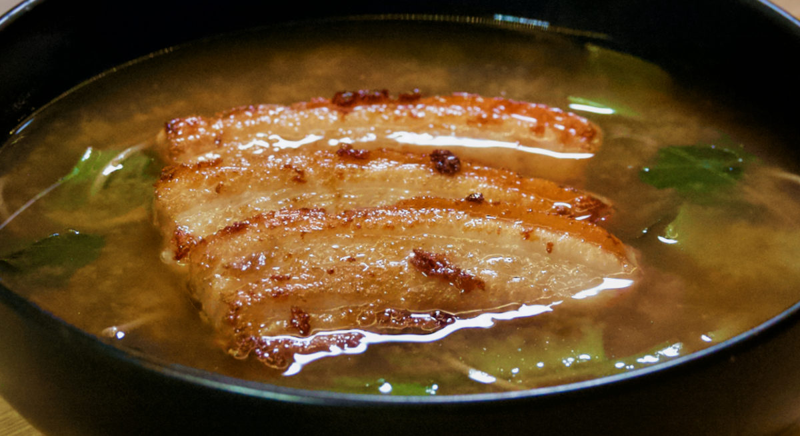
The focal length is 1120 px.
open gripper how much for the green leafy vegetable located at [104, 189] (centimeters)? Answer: about 1.2 centimeters
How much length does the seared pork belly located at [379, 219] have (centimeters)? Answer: about 6.2 centimeters
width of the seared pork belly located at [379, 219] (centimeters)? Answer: about 3.4 centimeters
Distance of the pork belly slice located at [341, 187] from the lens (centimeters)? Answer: about 16.2 centimeters
